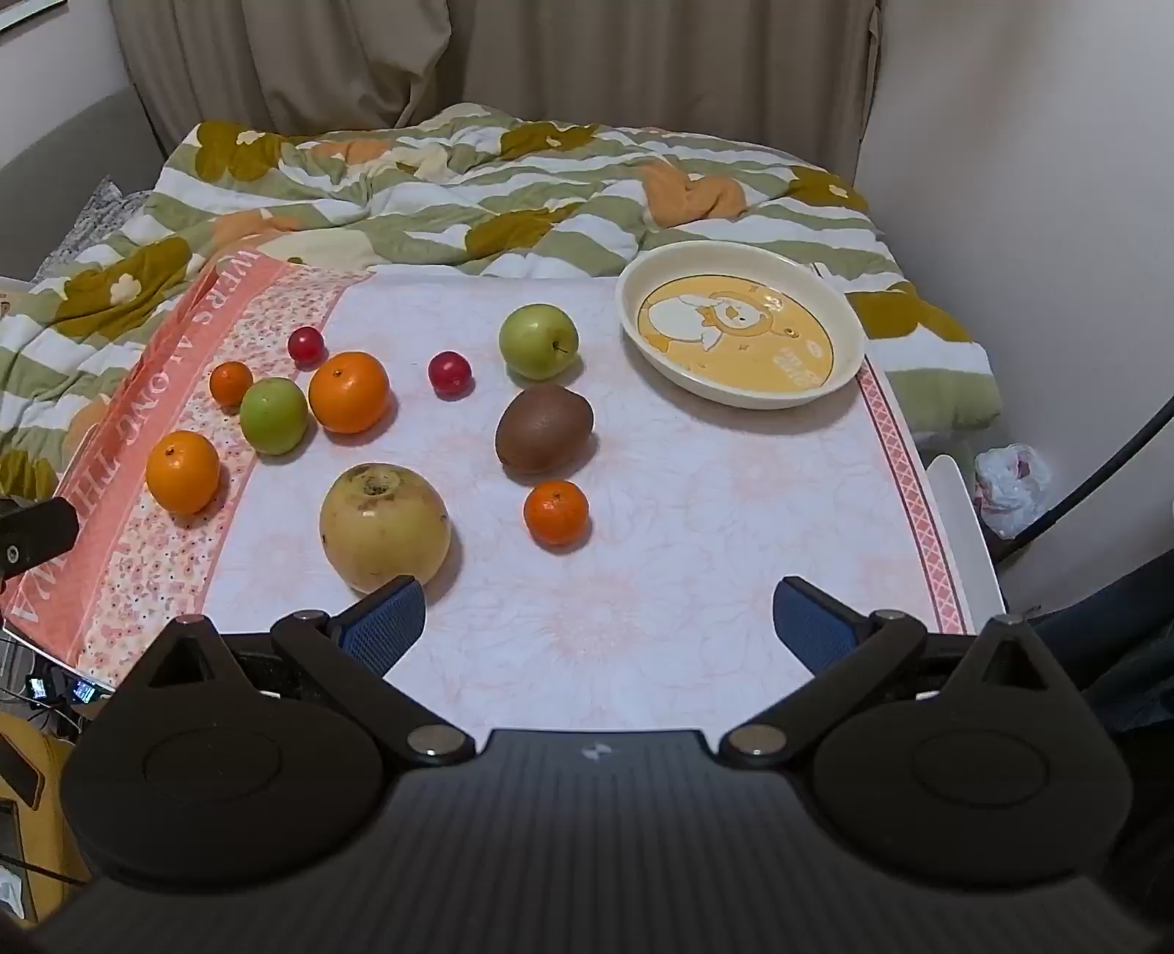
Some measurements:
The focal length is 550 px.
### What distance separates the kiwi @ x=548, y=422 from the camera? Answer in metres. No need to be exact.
~0.32 metres.

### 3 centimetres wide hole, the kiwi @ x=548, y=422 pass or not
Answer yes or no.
No.

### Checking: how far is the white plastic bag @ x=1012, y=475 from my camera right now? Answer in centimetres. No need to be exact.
~68 centimetres.

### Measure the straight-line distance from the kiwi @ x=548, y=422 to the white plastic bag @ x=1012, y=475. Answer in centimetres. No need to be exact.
~78 centimetres.

